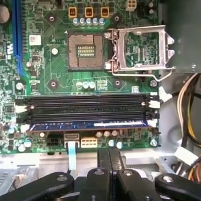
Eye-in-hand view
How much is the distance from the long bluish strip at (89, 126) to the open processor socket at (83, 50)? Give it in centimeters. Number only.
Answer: 8.6
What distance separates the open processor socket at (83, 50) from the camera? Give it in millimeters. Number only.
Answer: 268
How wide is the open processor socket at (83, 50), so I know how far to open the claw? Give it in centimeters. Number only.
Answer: 4.0
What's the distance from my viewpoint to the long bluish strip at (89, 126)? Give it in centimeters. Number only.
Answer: 25.2
